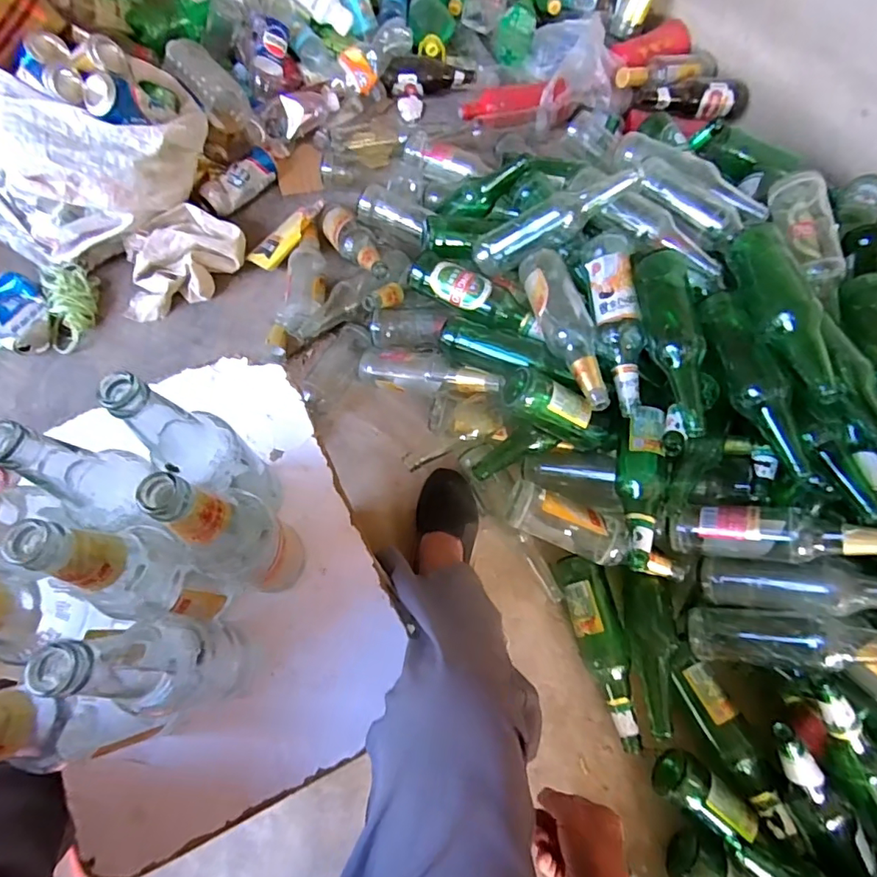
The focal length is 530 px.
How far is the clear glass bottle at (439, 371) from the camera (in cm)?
85.2
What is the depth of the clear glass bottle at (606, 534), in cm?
73.8
